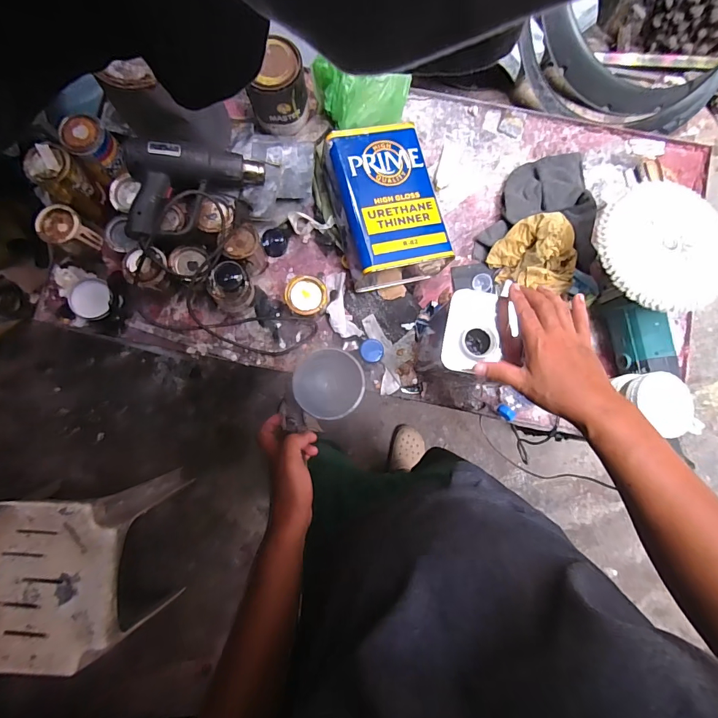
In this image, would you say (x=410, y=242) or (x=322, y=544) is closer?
(x=322, y=544)

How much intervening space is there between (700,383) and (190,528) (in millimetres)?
1972

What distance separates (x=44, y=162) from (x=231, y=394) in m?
0.90

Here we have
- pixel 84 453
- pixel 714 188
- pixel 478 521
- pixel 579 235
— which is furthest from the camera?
pixel 714 188

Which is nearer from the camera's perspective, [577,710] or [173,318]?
[577,710]

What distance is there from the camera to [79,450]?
1361 millimetres

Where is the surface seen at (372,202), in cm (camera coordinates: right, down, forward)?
(2.2, -25.7, 64.8)

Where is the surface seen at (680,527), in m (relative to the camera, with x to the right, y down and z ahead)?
(0.289, 0.151, 0.353)

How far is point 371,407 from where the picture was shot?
4.481ft

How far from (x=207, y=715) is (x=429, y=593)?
9.27 inches

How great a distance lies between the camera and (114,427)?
4.638 ft

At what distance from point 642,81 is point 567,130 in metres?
1.26

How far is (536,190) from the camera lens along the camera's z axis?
2.441 ft

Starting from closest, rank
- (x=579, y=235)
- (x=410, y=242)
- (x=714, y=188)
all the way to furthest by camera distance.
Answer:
(x=410, y=242)
(x=579, y=235)
(x=714, y=188)

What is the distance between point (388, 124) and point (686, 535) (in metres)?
0.70

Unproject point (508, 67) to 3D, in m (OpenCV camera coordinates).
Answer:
(0.531, -1.034, 1.396)

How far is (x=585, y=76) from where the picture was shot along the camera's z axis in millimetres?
1504

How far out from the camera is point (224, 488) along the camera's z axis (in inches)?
55.32

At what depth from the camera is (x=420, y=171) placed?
0.68m

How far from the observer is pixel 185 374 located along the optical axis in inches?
56.86

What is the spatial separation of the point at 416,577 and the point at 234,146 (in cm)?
80.0

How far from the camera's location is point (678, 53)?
1.56 metres

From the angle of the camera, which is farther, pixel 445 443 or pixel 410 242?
pixel 445 443
